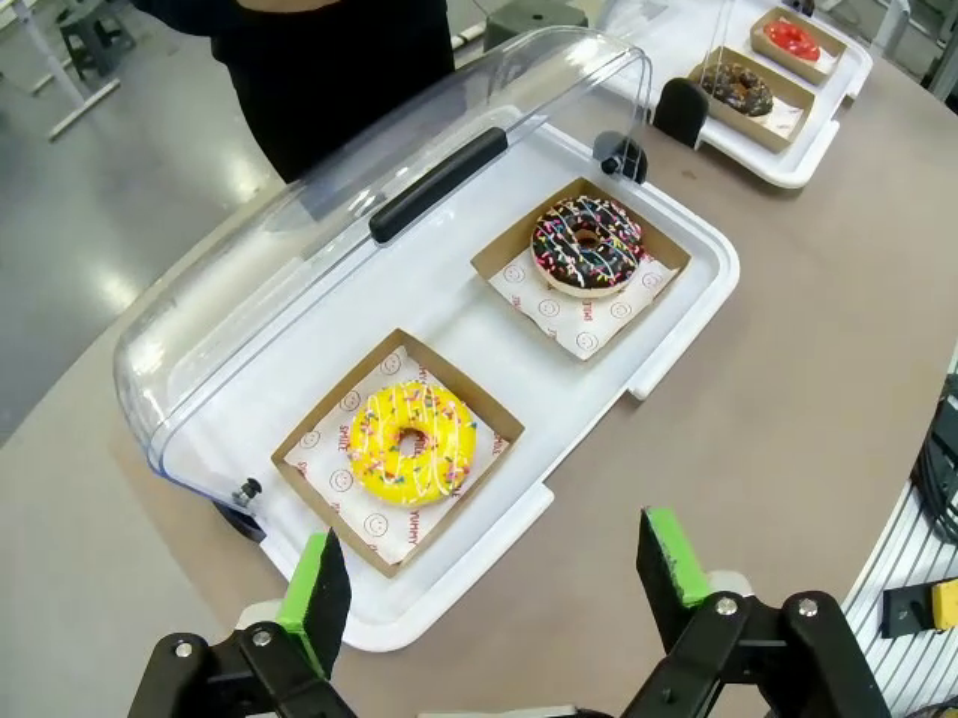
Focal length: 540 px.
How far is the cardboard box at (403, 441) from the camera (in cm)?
40.2
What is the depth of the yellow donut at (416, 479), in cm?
39.0
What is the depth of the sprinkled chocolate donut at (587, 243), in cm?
45.6
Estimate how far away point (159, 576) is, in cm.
122.2
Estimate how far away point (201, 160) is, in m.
1.793
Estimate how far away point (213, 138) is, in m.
1.839
